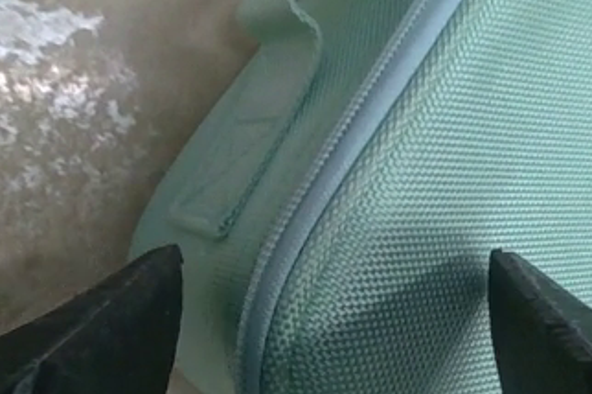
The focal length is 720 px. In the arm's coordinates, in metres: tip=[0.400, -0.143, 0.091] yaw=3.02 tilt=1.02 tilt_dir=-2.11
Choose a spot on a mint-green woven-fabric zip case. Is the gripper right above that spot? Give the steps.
Mint-green woven-fabric zip case: at (583, 39)
Spot straight below the gripper: (332, 264)
Gap right in the image ≈ 0.058 m
Gap up in the image ≈ 0.050 m
Image right, in the arm's axes = (cos(yaw), sin(yaw)) = (cos(3.02), sin(3.02)) = (-0.993, 0.121)
Image up, in the arm's axes = (-sin(yaw), cos(yaw)) = (-0.121, -0.993)
Move = gap right * image right + gap up * image up = 0.058 * (-0.993, 0.121) + 0.050 * (-0.121, -0.993) = (-0.064, -0.043) m
Goal = tip + move = (0.400, -0.143) + (-0.064, -0.043) = (0.336, -0.186) m
Length of the move = sqrt((-0.064)^2 + (-0.043)^2) = 0.077 m
Lined up (within 0.02 m)? 0.077 >= 0.02, so no
